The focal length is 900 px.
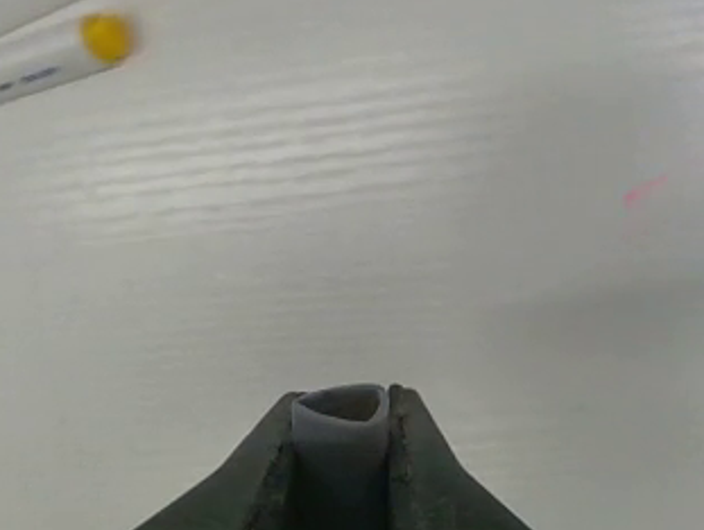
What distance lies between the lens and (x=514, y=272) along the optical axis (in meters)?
0.207

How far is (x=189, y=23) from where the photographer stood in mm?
221

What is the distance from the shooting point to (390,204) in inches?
8.39

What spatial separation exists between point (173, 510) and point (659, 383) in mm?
139

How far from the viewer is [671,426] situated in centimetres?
20.2

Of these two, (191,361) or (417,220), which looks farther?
(191,361)

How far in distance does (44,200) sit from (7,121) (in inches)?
0.90

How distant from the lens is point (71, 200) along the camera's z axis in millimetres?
238

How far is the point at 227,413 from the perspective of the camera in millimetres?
234

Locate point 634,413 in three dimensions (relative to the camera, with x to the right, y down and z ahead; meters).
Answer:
(0.065, 0.034, 0.204)

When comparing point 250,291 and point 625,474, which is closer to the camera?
point 625,474

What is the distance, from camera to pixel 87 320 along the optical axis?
9.54 inches

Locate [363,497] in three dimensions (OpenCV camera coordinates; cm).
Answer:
(0.2, 3.1, 11.7)

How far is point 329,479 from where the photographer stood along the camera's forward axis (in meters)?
0.118

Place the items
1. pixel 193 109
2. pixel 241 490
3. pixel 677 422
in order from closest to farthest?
1. pixel 241 490
2. pixel 677 422
3. pixel 193 109

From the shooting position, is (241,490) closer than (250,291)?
Yes

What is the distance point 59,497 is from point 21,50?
12.2 centimetres

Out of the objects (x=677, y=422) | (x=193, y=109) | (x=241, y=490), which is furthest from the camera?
(x=193, y=109)

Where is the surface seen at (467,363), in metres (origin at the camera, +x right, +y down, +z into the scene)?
(0.028, 0.024, 0.213)

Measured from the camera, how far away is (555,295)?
0.205m

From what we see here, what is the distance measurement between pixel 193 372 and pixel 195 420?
0.013 m

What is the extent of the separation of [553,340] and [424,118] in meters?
0.060

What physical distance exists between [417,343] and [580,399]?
0.041 m
